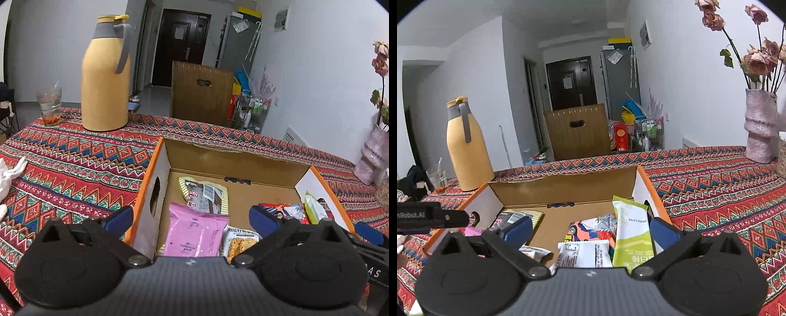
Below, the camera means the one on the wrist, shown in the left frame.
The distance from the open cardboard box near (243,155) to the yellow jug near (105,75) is 35.7 centimetres.
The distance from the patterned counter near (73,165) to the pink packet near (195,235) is 27.3 centimetres.
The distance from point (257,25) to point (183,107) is 240.0 centimetres.
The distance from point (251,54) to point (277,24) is 84.7 centimetres.
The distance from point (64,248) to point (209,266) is 5.8 centimetres.
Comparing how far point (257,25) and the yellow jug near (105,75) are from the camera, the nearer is the yellow jug near (105,75).
